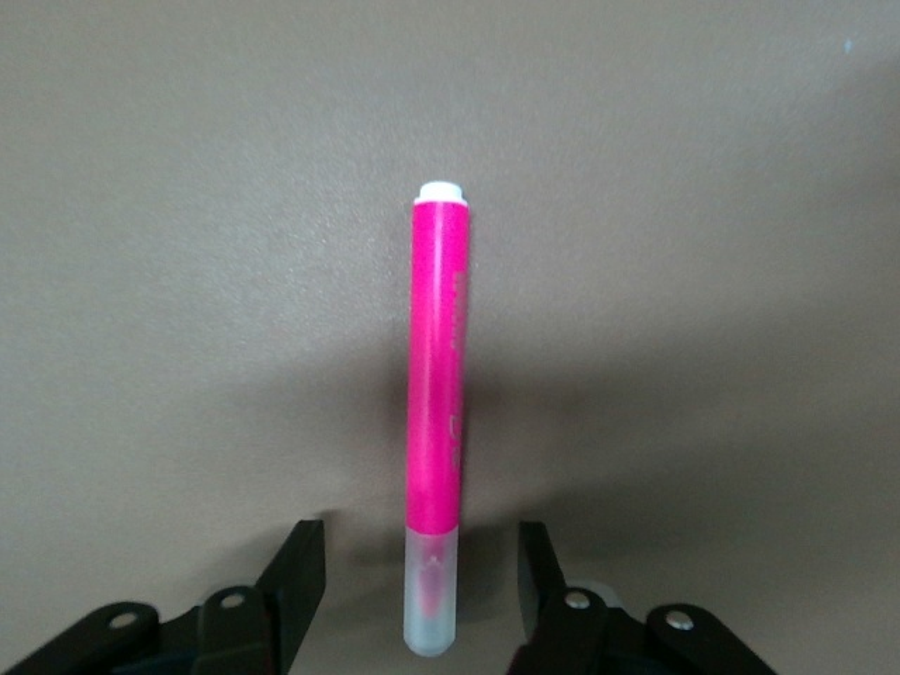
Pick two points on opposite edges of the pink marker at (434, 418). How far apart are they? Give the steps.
Actual size ≈ 1.4 cm
Opposite edges: (409, 418), (462, 419)
Apparent size = sqrt((462 - 409)^2 + (419 - 418)^2) = 53 px
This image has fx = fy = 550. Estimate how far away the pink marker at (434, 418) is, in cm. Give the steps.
Depth = focal length * actual size / apparent size = 550 * 1.4 / 53 = 14.5 cm
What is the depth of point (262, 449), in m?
0.156
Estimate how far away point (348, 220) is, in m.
0.153
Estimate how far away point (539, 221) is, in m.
0.155
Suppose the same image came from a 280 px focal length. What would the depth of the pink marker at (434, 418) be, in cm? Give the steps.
Depth = focal length * actual size / apparent size = 280 * 1.4 / 53 = 7.4 cm
